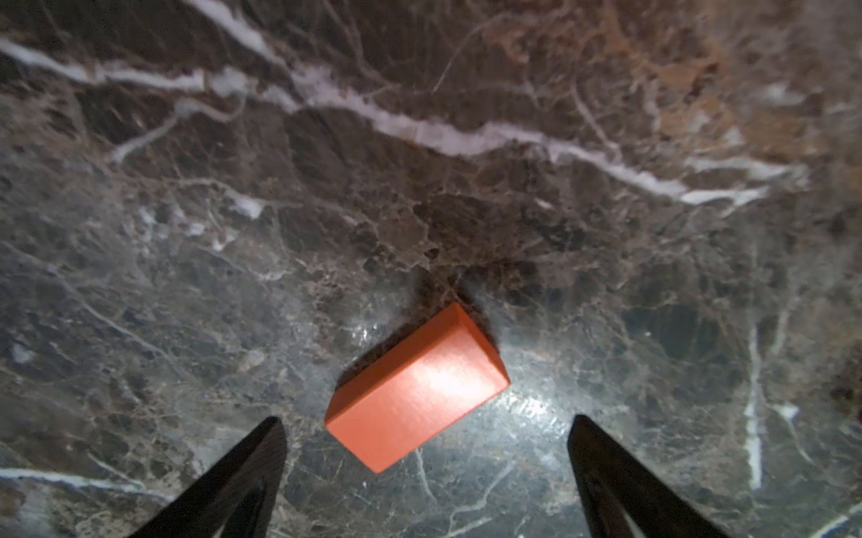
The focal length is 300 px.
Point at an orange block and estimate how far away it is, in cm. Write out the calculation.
Location: (441, 372)
Opposite edges: (385, 354), (442, 430)
Span in the image = √((442 − 385)² + (430 − 354)²) = 95 px
Actual span ≈ 3.2 cm
Depth = focal length × actual span / span in the image = 300 × 3.2 / 95 = 10.1 cm
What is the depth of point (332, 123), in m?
0.090
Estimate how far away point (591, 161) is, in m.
0.094
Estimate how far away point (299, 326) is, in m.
0.110
